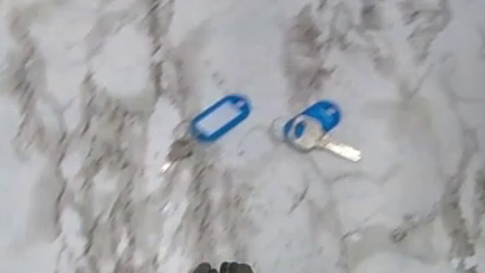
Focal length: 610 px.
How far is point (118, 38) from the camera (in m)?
0.45
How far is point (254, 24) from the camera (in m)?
0.47
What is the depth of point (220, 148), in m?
0.42
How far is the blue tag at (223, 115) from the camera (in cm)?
44.8
